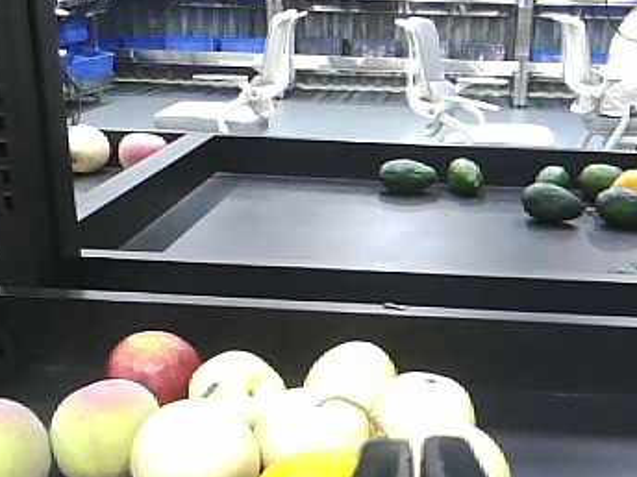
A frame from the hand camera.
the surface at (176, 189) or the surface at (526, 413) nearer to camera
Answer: The surface at (526, 413).
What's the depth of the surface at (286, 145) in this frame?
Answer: 5.4ft.
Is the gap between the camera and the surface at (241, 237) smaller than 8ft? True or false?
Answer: True.
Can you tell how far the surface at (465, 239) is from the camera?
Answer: 4.2ft.
